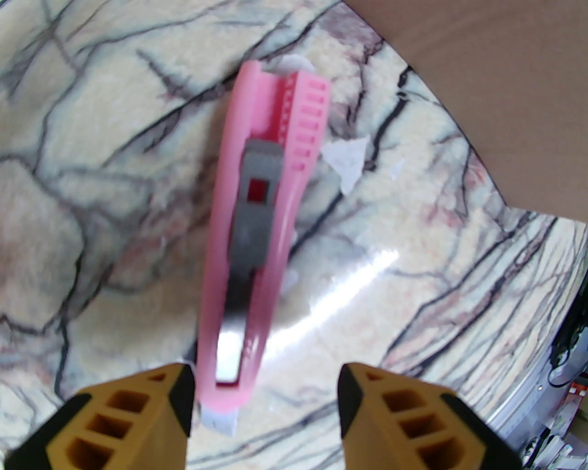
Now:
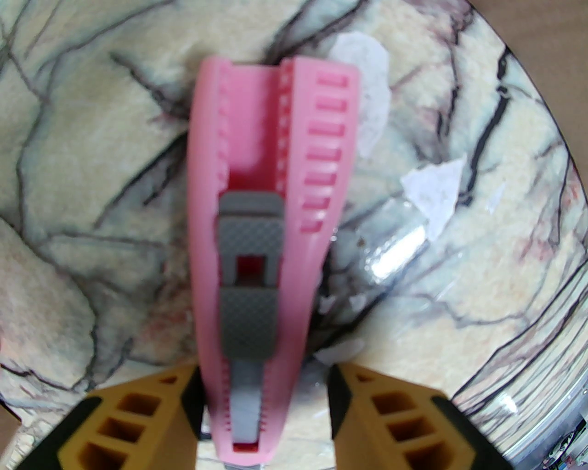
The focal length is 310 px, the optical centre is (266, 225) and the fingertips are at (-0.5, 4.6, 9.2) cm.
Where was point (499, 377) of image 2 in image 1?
[431, 339]
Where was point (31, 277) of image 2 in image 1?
[32, 211]
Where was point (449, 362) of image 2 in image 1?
[376, 309]
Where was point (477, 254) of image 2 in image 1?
[386, 210]
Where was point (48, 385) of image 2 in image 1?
[17, 331]
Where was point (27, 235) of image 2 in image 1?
[40, 173]
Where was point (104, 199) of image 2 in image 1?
[115, 146]
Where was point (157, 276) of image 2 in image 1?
[144, 206]
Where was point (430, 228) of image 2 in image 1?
[343, 184]
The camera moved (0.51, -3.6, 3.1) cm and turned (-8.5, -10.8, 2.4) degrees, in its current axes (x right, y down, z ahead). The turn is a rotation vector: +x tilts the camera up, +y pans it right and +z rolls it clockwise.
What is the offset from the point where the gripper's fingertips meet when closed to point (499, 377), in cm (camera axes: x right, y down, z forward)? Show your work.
Match in image 1: (431, 339)
Lens distortion: too large to triangulate
Estimated depth ≈ 9.9 cm
Right of the camera ≈ 11.3 cm
Down from the camera ≈ 7.4 cm
Offset = (right, down, depth) - fingertips = (11.3, 7.4, 9.9) - (-0.5, 4.6, 9.2) = (11.8, 2.8, 0.7) cm
Between the fingers? no
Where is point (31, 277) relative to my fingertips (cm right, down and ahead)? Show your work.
Match in image 1: (32, 211)
Lens distortion: too large to triangulate
Estimated depth ≈ 8.1 cm
Right of the camera ≈ -8.2 cm
Down from the camera ≈ 1.8 cm
Offset = (right, down, depth) - fingertips = (-8.2, 1.8, 8.1) - (-0.5, 4.6, 9.2) = (-7.7, -2.8, -1.1) cm
Between the fingers? no
